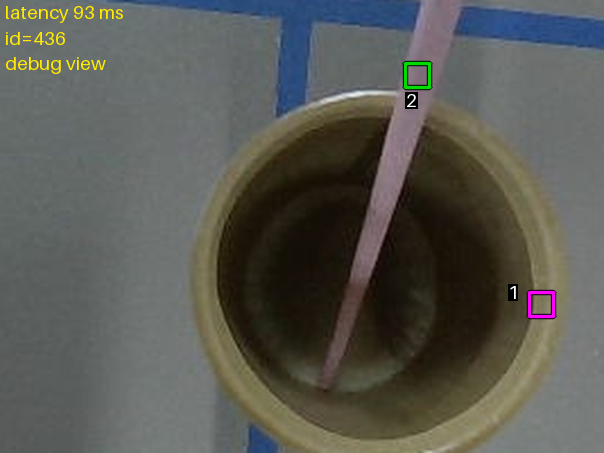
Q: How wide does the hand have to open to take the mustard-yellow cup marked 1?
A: about 8.0cm
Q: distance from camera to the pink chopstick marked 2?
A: about 20.6cm
